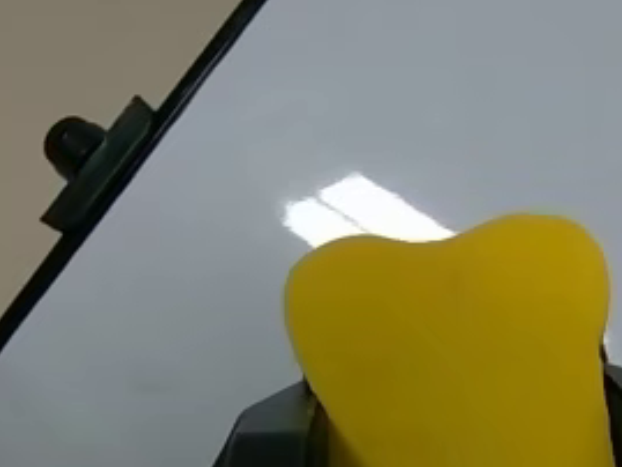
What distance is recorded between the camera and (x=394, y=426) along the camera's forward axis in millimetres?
89

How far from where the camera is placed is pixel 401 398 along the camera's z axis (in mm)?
90

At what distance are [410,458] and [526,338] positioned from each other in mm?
17

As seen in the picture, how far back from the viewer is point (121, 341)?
0.152 metres

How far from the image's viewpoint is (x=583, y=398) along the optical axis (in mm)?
88

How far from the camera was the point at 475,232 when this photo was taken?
99 millimetres

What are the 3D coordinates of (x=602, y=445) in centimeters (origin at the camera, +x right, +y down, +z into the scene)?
(2.8, 2.0, 8.5)

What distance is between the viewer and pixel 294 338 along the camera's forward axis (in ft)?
0.313

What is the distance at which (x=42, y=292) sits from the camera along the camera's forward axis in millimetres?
160

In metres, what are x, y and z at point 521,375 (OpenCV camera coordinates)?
(0.021, 0.014, 0.090)

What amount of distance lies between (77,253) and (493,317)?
90 mm

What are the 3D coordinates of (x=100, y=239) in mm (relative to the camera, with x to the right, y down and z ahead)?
(-36, 1, 160)

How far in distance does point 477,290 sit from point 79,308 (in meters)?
0.084

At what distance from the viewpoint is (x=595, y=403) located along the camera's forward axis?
87mm

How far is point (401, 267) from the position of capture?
0.097m
